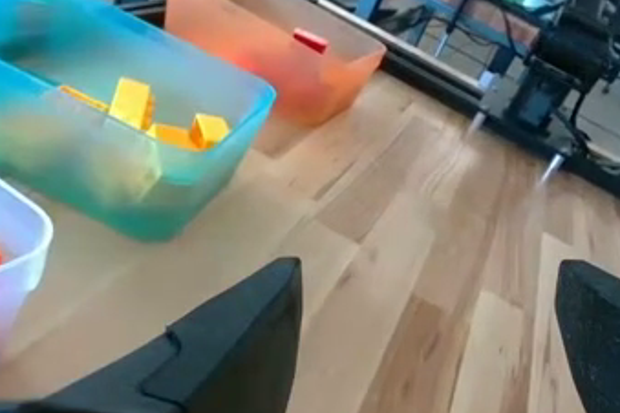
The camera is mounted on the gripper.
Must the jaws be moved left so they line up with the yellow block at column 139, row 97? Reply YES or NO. YES.
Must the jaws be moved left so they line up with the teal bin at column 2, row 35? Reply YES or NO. YES.
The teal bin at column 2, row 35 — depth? 38.5 cm.
